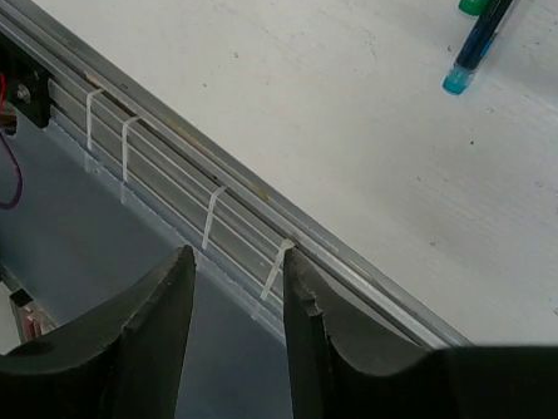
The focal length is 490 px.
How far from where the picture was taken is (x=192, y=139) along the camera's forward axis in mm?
356

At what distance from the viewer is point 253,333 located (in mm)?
425

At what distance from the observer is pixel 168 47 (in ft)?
1.055

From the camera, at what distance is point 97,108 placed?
1.366 ft

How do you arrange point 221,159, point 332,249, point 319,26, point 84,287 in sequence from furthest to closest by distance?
point 84,287 → point 221,159 → point 332,249 → point 319,26

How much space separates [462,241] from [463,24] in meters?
0.107

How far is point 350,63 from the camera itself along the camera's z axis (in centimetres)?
24.6

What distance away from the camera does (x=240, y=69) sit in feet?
0.957

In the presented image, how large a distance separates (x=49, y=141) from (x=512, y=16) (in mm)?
449

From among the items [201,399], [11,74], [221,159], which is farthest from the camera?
[201,399]

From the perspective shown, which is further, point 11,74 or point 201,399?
point 201,399

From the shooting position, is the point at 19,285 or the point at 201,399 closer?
the point at 201,399

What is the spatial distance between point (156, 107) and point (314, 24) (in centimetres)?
16.2

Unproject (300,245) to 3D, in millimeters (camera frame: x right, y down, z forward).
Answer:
(14, 24, 338)

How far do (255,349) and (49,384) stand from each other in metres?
0.402

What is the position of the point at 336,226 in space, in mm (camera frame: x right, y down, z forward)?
(35, 10, 304)

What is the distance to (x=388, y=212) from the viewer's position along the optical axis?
0.902ft

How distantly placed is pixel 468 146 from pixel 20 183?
0.552 metres

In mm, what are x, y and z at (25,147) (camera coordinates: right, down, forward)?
(-288, -71, 544)

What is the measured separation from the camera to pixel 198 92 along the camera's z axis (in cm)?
32.4

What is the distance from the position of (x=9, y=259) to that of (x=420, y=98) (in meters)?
0.777

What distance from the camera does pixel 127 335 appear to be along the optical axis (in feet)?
0.267
